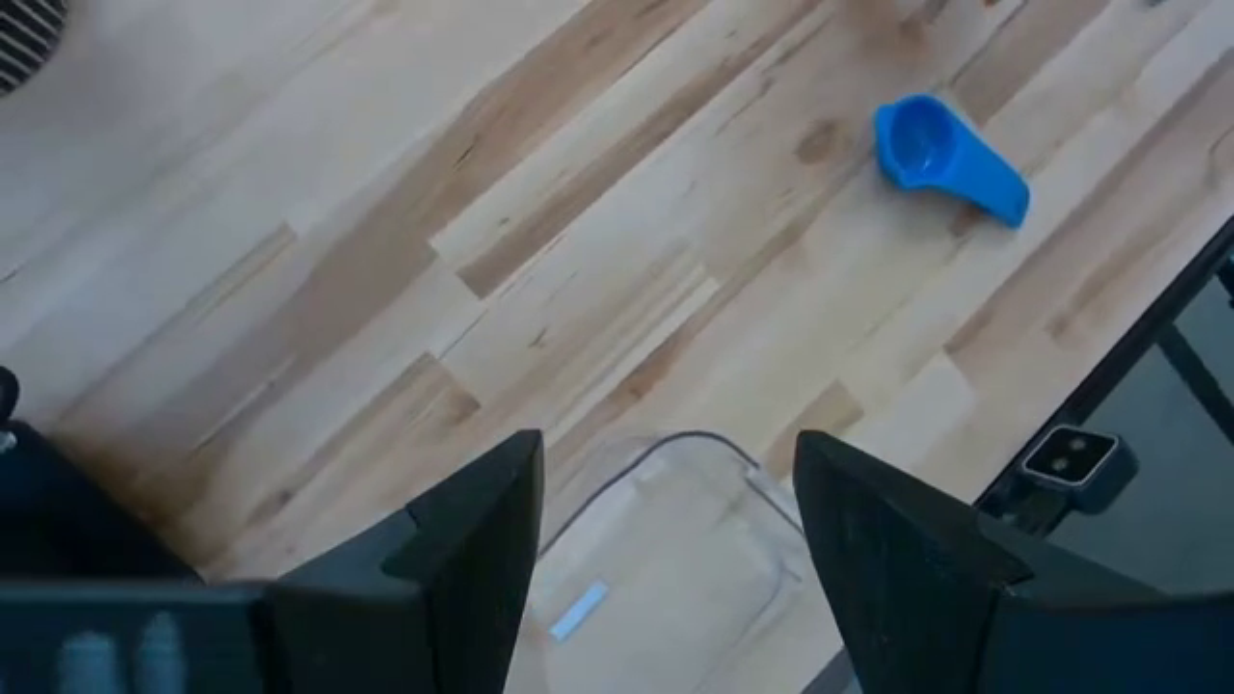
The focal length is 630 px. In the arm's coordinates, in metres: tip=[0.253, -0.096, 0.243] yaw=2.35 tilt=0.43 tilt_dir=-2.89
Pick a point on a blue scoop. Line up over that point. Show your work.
Blue scoop: pixel (936, 155)
Going straight down, the gripper lands at: (539, 395)
Offset right in the image ~ 0.247 m
Offset up in the image ~ 0.149 m
Image right, in the arm's axes = (cos(yaw), sin(yaw)) = (cos(2.35), sin(2.35)) = (-0.703, 0.711)
Image up, in the arm's axes = (-sin(yaw), cos(yaw)) = (-0.711, -0.703)
Move = offset right * image right + offset up * image up = 0.247 * (-0.703, 0.711) + 0.149 * (-0.711, -0.703) = (-0.280, 0.071) m
Goal = tip + move = (0.253, -0.096) + (-0.280, 0.071) = (-0.027, -0.025) m
Length of the move = sqrt((-0.280)**2 + 0.071**2) = 0.289 m
Lined up before moving (within 0.02 m)? 0.289 >= 0.02, so no
